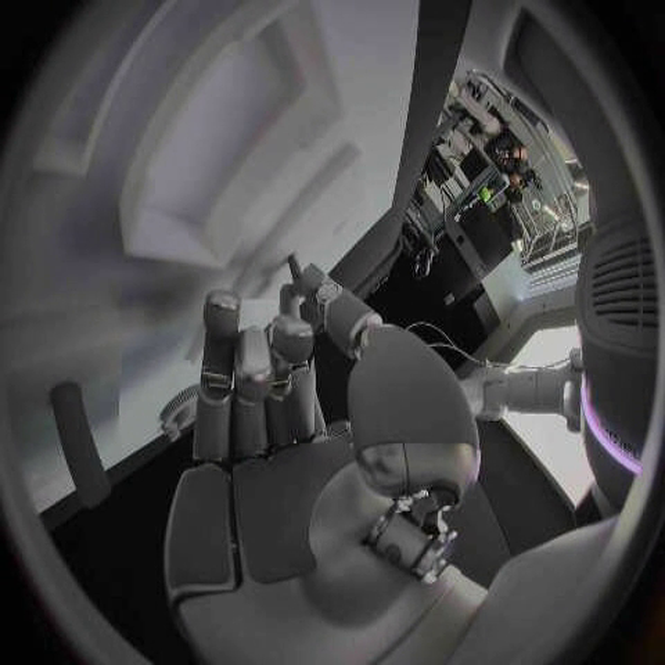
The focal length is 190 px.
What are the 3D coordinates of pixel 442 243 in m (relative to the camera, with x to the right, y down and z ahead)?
(0.715, -0.438, 0.977)

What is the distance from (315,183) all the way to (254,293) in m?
0.082

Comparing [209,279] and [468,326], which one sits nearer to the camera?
[209,279]

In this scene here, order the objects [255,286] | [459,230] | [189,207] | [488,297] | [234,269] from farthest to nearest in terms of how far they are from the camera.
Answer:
[488,297]
[459,230]
[255,286]
[234,269]
[189,207]

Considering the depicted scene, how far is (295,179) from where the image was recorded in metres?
0.081

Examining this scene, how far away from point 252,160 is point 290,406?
9.4 centimetres

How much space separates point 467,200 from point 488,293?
2791 mm

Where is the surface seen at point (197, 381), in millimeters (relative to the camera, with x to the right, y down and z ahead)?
(-145, 45, 173)

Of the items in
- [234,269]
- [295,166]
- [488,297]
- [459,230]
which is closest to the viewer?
[295,166]

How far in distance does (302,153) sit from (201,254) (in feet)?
0.199

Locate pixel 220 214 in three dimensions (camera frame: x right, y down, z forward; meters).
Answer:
(-0.045, -0.040, 0.065)

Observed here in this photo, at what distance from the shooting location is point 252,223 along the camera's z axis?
84 mm

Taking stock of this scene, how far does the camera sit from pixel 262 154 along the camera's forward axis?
5.8cm

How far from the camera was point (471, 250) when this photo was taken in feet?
2.745

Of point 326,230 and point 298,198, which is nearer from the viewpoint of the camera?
point 298,198

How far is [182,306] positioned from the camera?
0.085 metres

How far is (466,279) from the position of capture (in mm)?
925

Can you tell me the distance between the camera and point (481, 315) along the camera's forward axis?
9.349 ft

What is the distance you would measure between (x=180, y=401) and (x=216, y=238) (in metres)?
0.161

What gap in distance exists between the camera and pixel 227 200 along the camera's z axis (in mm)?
63

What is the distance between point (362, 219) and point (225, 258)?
154 mm

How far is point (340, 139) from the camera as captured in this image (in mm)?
77

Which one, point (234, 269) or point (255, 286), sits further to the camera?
point (255, 286)
